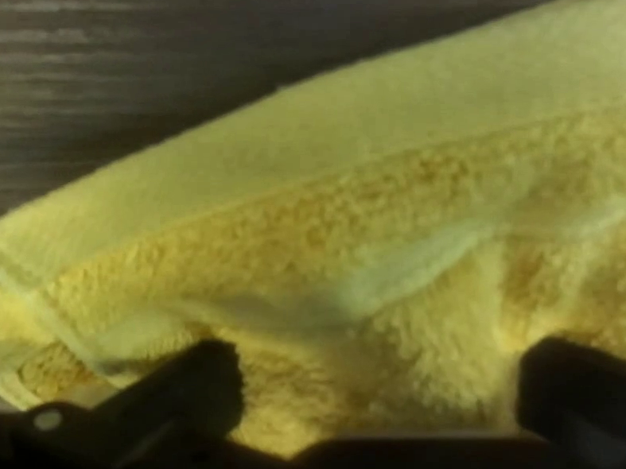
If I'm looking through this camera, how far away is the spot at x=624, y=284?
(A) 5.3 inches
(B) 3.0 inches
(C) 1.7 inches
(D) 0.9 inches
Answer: (A)
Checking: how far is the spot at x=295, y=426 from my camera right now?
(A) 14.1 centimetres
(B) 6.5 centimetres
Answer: (A)
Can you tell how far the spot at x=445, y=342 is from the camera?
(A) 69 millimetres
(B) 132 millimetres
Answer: (B)
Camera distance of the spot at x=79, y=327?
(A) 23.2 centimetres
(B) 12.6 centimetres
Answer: (B)
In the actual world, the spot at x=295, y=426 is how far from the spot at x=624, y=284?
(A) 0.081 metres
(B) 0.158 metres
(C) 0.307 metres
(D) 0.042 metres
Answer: (A)
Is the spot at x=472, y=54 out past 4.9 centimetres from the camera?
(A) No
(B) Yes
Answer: (B)
